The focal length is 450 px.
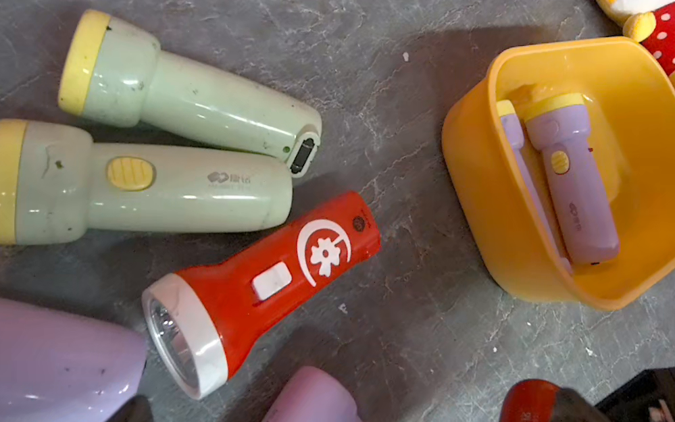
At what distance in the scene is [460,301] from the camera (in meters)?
0.30

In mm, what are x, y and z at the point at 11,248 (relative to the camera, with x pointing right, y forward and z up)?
(-136, 197, -13)

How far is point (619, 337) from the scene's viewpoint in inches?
14.34

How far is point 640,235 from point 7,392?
425 mm

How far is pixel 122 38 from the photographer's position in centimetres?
19.3

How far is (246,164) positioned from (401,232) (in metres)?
0.12

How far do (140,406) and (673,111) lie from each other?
1.493ft

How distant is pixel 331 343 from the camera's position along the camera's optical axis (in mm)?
253

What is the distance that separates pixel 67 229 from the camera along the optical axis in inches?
7.09

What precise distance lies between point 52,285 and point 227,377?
84 mm

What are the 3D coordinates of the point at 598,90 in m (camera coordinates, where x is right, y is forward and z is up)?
(0.246, 0.411, 0.108)

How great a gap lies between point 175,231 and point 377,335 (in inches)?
4.94

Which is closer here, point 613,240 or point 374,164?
point 374,164

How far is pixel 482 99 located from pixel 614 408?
0.539 feet

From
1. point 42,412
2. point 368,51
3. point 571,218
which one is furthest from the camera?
point 571,218

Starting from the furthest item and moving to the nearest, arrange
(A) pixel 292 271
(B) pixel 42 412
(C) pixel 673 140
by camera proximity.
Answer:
(C) pixel 673 140 → (A) pixel 292 271 → (B) pixel 42 412

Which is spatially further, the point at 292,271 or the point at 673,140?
the point at 673,140

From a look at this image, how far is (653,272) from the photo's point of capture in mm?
302

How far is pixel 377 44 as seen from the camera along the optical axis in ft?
1.05

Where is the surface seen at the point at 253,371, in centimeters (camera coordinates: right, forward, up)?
(-4.0, 23.1, -7.1)

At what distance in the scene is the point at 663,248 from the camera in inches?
13.50

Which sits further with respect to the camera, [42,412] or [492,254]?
[492,254]

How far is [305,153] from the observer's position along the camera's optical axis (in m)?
0.24
